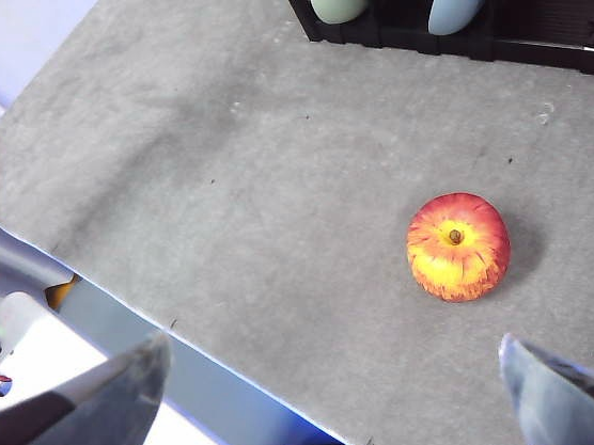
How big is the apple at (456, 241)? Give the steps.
Physical size: about 7.2 cm
Edges: (447, 195), (468, 300)
Size in pixels = sqrt((468 - 447)^2 + (300 - 195)^2) = 107 px
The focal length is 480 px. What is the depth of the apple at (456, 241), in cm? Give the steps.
Distance from the camera = focal length * physical size / size in pixels = 480 * 7.2 / 107 = 32.3 cm
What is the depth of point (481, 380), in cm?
32.8
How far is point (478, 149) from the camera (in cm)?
41.0
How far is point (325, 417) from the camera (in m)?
0.356
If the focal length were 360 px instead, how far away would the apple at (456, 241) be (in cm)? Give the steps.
Distance from the camera = focal length * physical size / size in pixels = 360 * 7.2 / 107 = 24.2 cm
